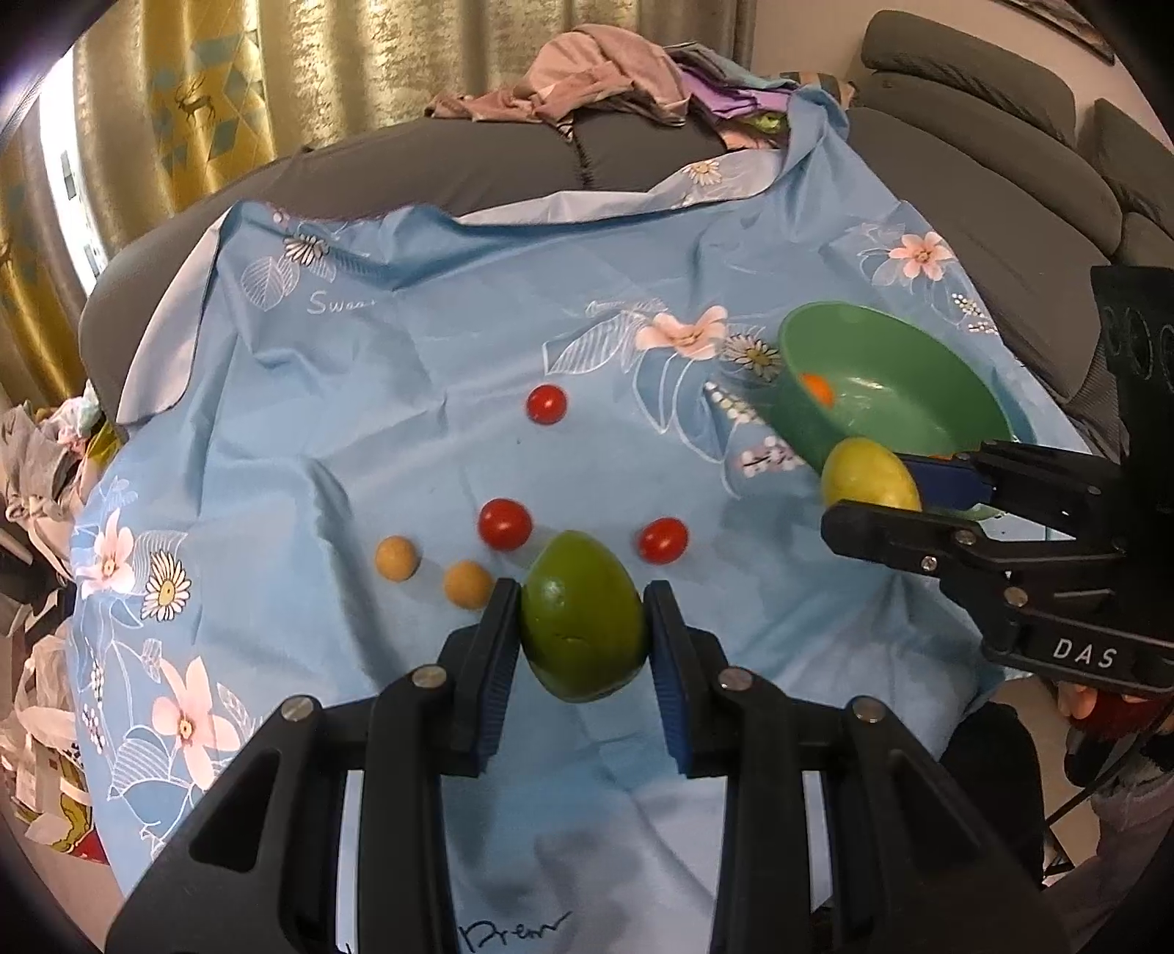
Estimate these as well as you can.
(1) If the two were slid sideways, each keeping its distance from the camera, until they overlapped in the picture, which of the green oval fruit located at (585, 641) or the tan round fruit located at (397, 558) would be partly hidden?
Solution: the tan round fruit
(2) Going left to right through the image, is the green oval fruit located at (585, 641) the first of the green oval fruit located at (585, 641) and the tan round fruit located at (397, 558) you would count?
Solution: no
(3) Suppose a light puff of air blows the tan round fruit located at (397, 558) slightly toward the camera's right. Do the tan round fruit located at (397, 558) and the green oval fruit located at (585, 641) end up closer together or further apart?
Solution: closer together
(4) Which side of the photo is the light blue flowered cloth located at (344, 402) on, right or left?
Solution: left
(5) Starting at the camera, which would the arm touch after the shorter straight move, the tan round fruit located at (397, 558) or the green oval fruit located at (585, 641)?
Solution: the green oval fruit
